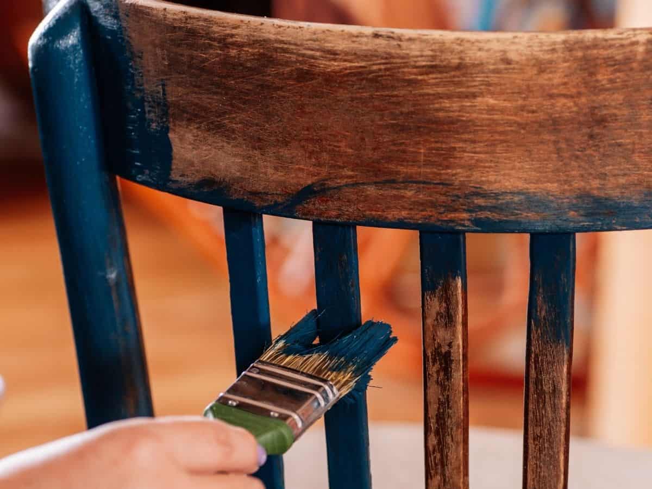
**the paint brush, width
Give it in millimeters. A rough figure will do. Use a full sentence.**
Edge to edge, the paint brush spans 45 millimetres.

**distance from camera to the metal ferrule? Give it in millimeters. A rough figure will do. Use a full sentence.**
Along the camera's viewing axis, the metal ferrule is 681 millimetres out.

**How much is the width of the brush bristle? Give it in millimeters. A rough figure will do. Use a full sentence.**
The true width of the brush bristle is 45 millimetres.

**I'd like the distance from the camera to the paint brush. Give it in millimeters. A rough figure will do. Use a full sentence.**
The estimated depth of the paint brush from the camera is 689 millimetres.

